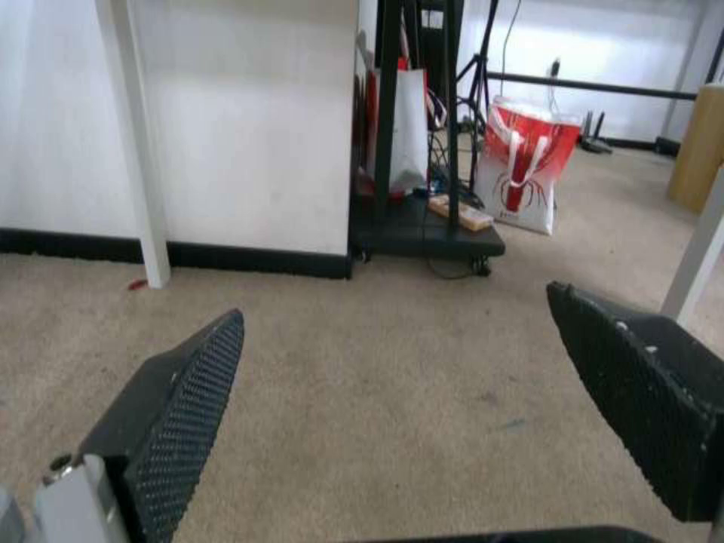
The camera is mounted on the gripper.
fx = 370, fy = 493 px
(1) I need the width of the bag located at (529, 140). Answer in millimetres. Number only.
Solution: 250
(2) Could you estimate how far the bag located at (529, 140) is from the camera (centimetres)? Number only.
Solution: 118
